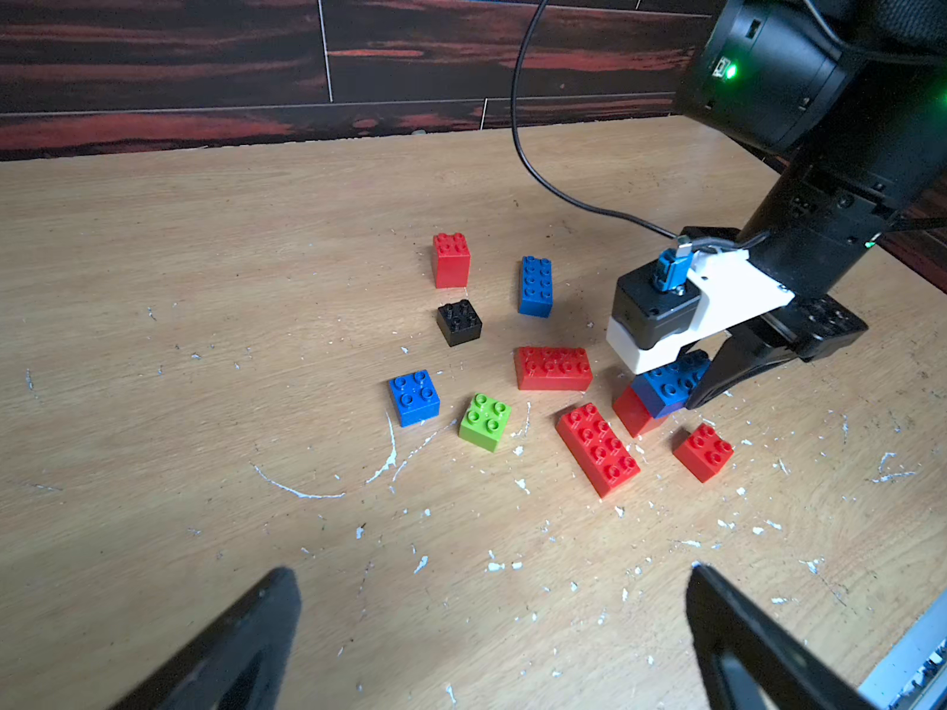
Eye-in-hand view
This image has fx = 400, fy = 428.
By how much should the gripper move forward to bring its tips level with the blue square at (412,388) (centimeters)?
20.6
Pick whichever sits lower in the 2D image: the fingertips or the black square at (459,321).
The fingertips.
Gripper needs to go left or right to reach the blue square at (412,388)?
left
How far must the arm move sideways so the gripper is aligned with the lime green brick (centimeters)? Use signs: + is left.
-0.5
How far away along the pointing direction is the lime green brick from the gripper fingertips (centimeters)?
19.5
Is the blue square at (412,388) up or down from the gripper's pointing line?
down
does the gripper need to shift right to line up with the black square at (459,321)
Nope.
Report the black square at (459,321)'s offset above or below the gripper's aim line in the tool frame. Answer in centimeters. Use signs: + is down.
4.6
